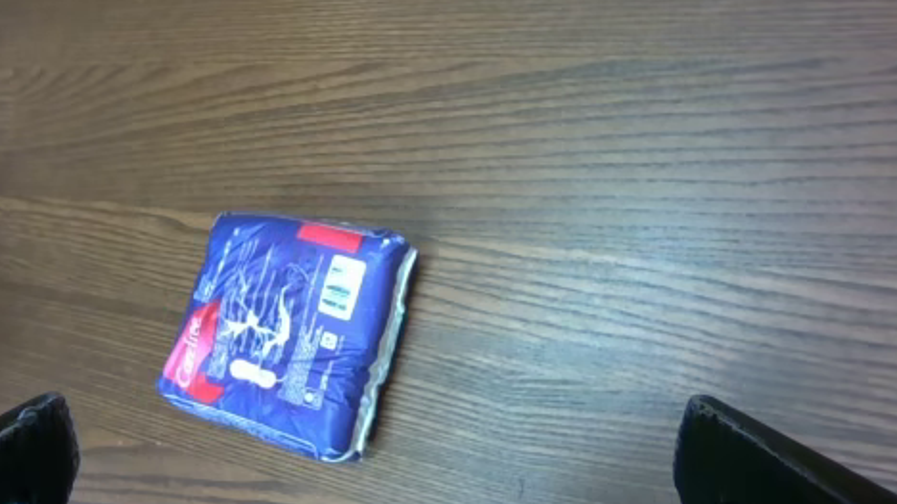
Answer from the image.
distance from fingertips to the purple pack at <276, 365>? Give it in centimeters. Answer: 25.4 cm.
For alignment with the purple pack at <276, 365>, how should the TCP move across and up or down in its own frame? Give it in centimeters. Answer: Left 5.3 cm and down 15.0 cm.
